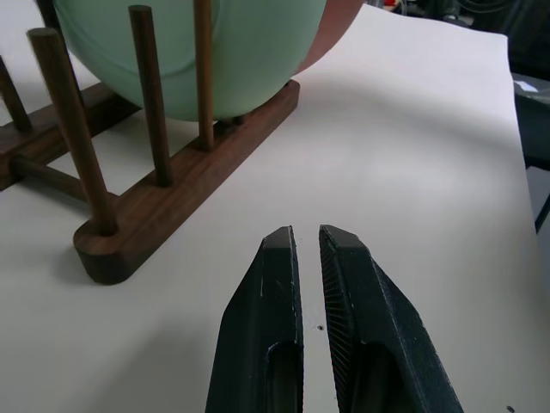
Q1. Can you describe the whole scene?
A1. A dark wooden rack with upright pegs stands on a white tabletop, holding a pale green dish with something pinkish behind it. Two black gripper fingers reach in from the bottom of the view, and there is some dark clutter beyond the table at the top right.

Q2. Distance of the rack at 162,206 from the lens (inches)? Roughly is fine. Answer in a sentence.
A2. From where the picture was taken, the rack at 162,206 is about 6 inches away.

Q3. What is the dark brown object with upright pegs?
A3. It is a wooden dish rack.

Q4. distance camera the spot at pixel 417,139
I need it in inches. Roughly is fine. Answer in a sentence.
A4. The spot at pixel 417,139 lies at roughly 11 inches from the camera.

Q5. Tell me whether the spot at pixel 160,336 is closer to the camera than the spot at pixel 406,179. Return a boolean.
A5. True

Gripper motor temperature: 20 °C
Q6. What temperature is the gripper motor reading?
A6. The gripper motor is reading 20 °C.

